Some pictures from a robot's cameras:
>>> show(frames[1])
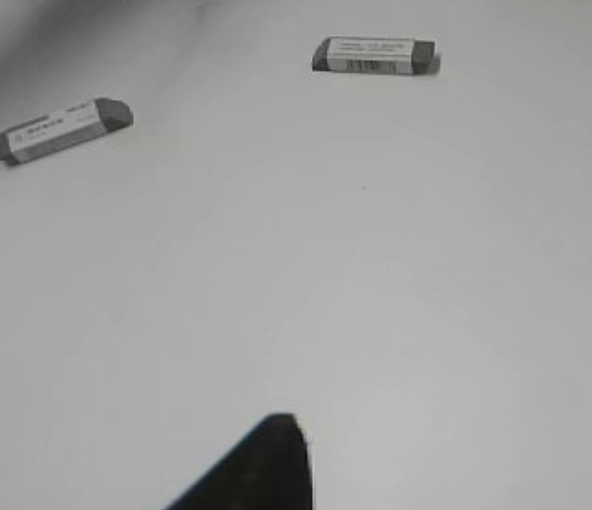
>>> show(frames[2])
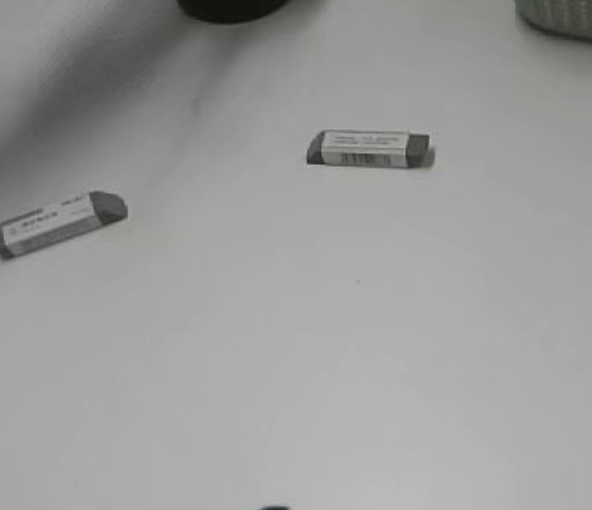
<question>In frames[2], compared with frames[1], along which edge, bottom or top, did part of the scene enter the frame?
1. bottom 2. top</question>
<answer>2</answer>
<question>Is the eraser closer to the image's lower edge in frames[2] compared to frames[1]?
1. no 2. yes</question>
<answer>2</answer>
